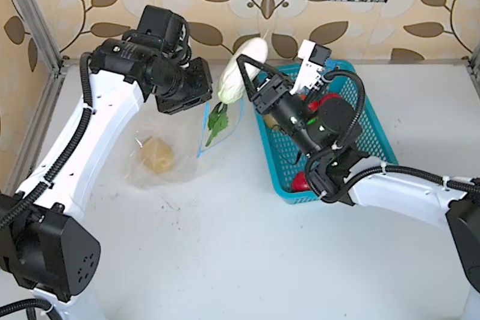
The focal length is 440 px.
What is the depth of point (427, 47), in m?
1.226
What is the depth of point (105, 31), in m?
1.183
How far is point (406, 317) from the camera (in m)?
0.816
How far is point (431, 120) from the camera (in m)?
1.103
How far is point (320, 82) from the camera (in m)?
0.715
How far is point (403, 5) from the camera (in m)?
1.122
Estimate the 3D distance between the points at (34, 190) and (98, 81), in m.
0.148
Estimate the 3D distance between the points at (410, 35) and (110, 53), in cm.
88.9
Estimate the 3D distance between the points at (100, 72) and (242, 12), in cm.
64.7
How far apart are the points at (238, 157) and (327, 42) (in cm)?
41.6
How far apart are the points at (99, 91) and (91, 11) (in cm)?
67.2
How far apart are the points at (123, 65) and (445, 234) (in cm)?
42.8
